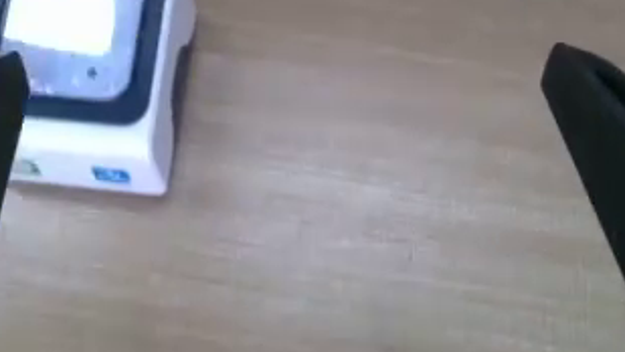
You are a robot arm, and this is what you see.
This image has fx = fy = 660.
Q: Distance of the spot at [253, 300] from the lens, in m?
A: 0.333 meters
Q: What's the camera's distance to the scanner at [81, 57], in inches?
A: 11.7 inches
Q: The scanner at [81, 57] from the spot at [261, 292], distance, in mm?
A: 144 millimeters
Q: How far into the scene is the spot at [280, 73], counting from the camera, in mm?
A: 378 millimeters
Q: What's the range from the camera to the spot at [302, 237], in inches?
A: 13.6 inches
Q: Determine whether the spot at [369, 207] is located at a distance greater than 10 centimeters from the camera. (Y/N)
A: Y
